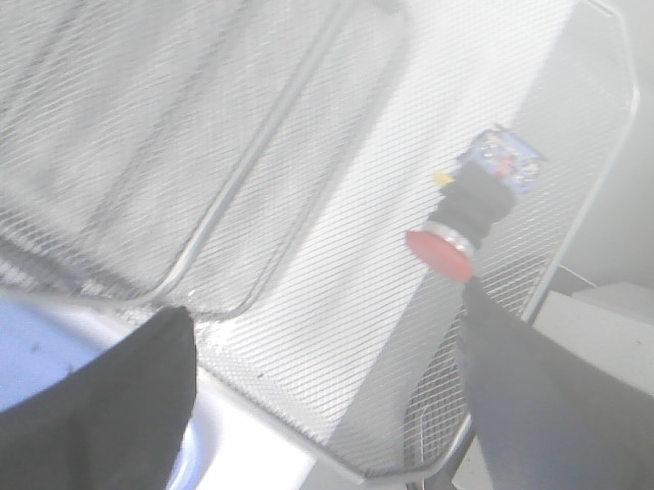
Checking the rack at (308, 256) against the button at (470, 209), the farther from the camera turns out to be the rack.
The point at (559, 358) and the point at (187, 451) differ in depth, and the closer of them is the point at (559, 358).
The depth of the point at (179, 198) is 349 mm.
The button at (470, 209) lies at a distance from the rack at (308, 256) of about 142 mm.
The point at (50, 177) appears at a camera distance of 348 mm.
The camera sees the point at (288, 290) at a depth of 355 mm.
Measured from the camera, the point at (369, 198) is 356 mm away.
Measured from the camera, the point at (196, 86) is 355 mm away.
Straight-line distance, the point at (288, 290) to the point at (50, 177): 182 mm.
